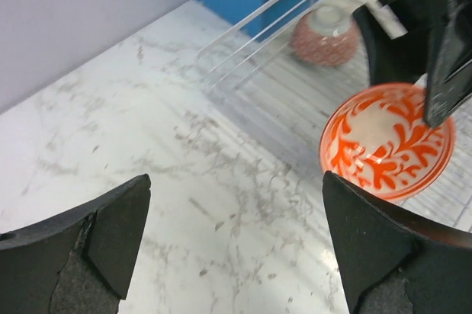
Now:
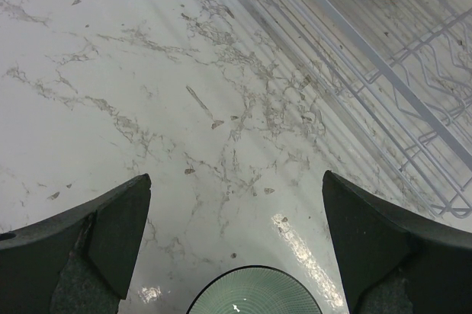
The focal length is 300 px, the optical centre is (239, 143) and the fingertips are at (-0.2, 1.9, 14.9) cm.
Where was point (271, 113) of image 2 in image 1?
[263, 204]
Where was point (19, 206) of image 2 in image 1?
out of view
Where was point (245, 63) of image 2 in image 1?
[233, 165]
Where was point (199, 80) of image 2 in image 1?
[198, 190]
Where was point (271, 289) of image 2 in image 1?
out of view
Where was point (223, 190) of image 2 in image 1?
[233, 284]
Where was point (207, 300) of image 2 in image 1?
out of view
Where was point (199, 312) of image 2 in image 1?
out of view
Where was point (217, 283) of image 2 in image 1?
out of view
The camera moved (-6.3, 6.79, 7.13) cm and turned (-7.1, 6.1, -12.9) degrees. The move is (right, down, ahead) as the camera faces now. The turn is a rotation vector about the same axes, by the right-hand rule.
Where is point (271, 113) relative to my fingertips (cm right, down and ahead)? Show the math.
Same point in image 1: (263, 204)
Lens distortion: small
Corrected for the turn = (263, 204) rotated by (7.1, -6.1, 12.9) degrees = (221, 166)
Disparity in y = 166 − 113 = 53 px
Pixels from centre = 166 − 143 = 23 px
Depth = (focal length × move down − pixels from centre × move ahead) ÷ disparity = (300 × 6.79 − 23 × 7.13) ÷ 53 = (2037 − 163.99) ÷ 53 = 1873.01 ÷ 53 = 35.3 cm
Right of the camera = (x − centre x) × depth ÷ focal length = (271 − 239) × 35.3 ÷ 300 = 3.8 cm
Down from the camera = (y − centre y) × depth ÷ focal length = (113 − 143) × 35.3 ÷ 300 = -3.5 cm
Offset = (right, down, depth) − fingertips = (3.8, -3.5, 35.3) − (-0.2, 1.9, 14.9) = (4.0, -5.4, 20.4) cm
Between the fingers? no
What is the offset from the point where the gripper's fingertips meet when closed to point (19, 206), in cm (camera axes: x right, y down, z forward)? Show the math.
Same point in image 1: out of view, so can't triangulate
Estimated depth ≈ 26.7 cm
Right of the camera ≈ -19.8 cm
Down from the camera ≈ 5.7 cm
Offset = (right, down, depth) − fingertips = (-19.8, 5.7, 26.7) − (-0.2, 1.9, 14.9) = (-19.6, 3.8, 11.8) cm
Between the fingers? no
